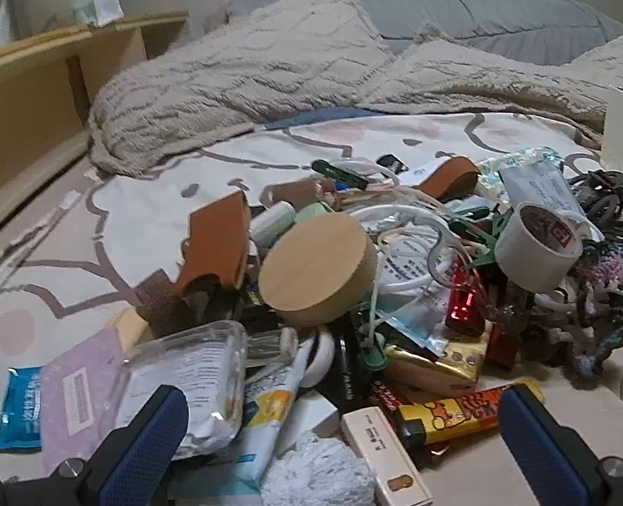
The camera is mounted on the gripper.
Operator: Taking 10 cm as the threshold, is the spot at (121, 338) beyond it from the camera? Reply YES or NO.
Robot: YES
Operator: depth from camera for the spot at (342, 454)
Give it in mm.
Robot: Close to 127 mm.
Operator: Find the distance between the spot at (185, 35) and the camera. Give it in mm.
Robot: Approximately 1149 mm.
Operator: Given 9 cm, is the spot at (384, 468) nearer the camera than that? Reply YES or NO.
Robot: NO
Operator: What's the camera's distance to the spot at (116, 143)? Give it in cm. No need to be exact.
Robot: About 50 cm from the camera.
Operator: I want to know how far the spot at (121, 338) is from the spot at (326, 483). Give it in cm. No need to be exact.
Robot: 15 cm
